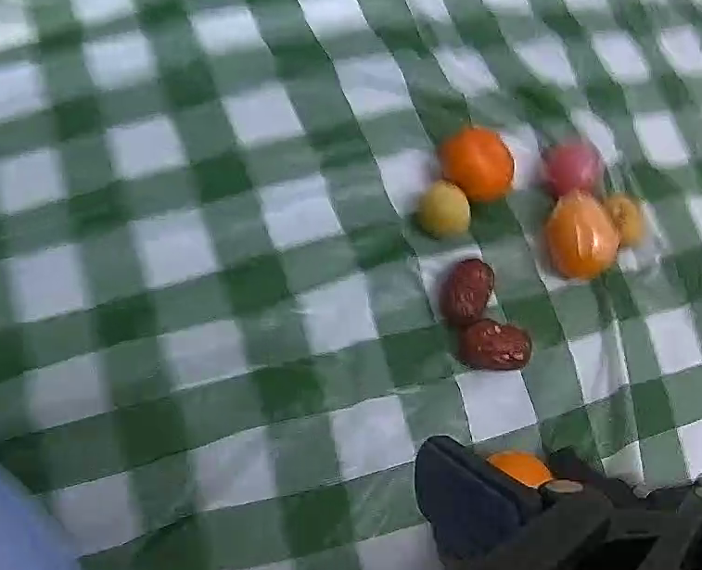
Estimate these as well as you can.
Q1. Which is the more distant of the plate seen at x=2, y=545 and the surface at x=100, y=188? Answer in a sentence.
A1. From the camera's viewpoint, the farther of the plate seen at x=2, y=545 and the surface at x=100, y=188 is the surface at x=100, y=188.

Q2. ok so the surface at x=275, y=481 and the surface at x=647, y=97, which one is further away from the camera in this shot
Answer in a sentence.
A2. Comparing the surface at x=275, y=481 with the surface at x=647, y=97, the object at greater depth is the surface at x=647, y=97.

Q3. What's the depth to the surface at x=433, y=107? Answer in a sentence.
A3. The surface at x=433, y=107 appears at a camera distance of 0.351 m.

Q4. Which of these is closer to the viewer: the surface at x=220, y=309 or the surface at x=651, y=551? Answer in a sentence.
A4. The nearer to the camera, of the surface at x=220, y=309 and the surface at x=651, y=551, is the surface at x=651, y=551.

